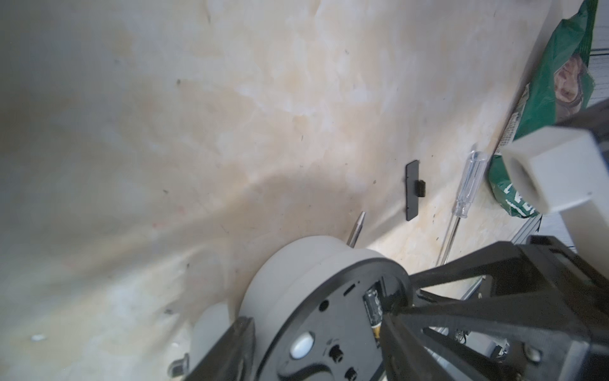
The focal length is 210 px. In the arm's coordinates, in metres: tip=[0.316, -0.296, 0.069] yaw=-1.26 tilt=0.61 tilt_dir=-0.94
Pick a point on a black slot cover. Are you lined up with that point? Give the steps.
Black slot cover: at (413, 191)
Going straight down, the gripper lands at: (308, 317)
Gap right in the image ≈ 0.141 m
Gap up in the image ≈ 0.028 m
Image right, in the arm's axes = (cos(yaw), sin(yaw)) = (cos(-1.26), sin(-1.26)) = (0.306, -0.952)
Image up, in the arm's axes = (-sin(yaw), cos(yaw)) = (0.952, 0.306)
Move = gap right × image right + gap up × image up = 0.141 × (0.306, -0.952) + 0.028 × (0.952, 0.306) = (0.070, -0.126) m
Goal = tip + move = (0.316, -0.296) + (0.070, -0.126) = (0.386, -0.422) m
Length of the move = √(0.070² + (-0.126)²) = 0.144 m
Lined up (within 0.02 m)? 0.144 ≥ 0.02, so no
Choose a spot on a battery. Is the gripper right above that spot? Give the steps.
Battery: at (373, 307)
Going straight down, the gripper lands at: (308, 317)
Gap right in the image ≈ 0.041 m
Gap up in the image ≈ -0.012 m, ignoring height (the point only appears above the landing spot because of the viewpoint)
Image right, in the arm's axes = (cos(yaw), sin(yaw)) = (cos(-1.26), sin(-1.26)) = (0.306, -0.952)
Image up, in the arm's axes = (-sin(yaw), cos(yaw)) = (0.952, 0.306)
Move = gap right × image right + gap up × image up = 0.041 × (0.306, -0.952) + (-0.012) × (0.952, 0.306) = (0.001, -0.043) m
Goal = tip + move = (0.316, -0.296) + (0.001, -0.043) = (0.317, -0.339) m
Length of the move = √(0.001² + (-0.043)²) = 0.043 m
Lined up (within 0.02 m)? 0.043 ≥ 0.02, so no
